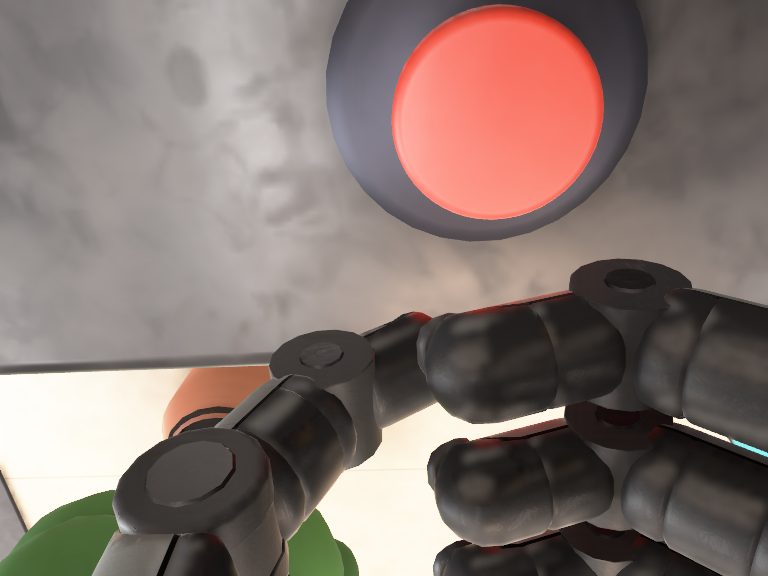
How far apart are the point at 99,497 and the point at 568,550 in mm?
842

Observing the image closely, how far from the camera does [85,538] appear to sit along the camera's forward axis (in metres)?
0.682

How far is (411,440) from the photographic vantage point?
1.414 m

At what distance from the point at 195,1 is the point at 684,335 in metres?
0.223

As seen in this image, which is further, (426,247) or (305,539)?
(305,539)

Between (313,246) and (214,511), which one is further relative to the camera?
(313,246)

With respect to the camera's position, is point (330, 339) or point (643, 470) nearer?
point (643, 470)

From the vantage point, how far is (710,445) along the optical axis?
0.296 feet

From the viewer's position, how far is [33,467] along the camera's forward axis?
151.0 cm

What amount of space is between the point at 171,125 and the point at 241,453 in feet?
0.659

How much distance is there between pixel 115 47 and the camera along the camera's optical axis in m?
0.247

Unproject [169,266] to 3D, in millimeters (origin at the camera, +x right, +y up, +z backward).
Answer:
(-97, 10, -290)

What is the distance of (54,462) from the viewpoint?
4.919 feet

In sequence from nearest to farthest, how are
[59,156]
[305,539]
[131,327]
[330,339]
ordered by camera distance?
[330,339], [59,156], [131,327], [305,539]

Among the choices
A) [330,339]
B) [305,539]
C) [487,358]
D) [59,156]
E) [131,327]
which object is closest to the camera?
[487,358]

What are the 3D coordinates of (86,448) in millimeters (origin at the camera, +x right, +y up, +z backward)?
(-687, -371, -1474)

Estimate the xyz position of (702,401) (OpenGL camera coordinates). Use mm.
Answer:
(39, -14, -77)

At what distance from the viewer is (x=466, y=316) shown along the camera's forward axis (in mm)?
84

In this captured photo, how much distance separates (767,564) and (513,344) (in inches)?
1.66

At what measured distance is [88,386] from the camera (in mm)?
1392

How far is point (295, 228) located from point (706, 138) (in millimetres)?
171

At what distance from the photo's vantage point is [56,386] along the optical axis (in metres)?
1.397

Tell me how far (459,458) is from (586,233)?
0.199 m
